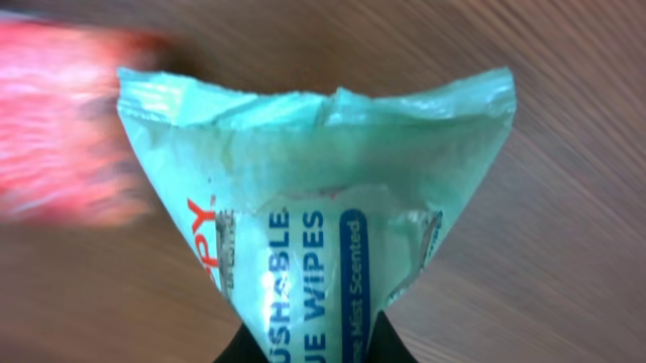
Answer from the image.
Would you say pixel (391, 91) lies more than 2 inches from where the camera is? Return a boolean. true
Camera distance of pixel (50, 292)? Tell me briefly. Looking through the camera, pixel (50, 292) is about 142 millimetres away.
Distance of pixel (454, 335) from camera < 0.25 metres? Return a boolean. true
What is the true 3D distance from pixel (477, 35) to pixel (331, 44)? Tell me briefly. As the crow flies, pixel (477, 35) to pixel (331, 44) is 48 millimetres.
